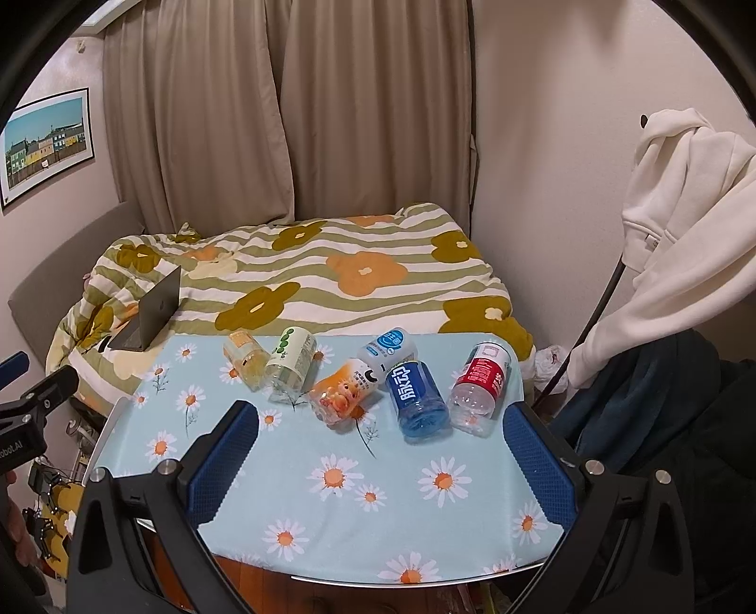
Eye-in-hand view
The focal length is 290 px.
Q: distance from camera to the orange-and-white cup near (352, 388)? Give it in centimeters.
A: 37
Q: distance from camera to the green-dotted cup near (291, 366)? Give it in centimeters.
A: 40
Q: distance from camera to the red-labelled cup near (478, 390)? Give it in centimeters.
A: 35
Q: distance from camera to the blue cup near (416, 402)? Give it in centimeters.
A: 34
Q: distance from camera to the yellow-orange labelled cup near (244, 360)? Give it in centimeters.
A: 41
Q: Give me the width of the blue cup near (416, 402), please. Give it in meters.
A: 0.06
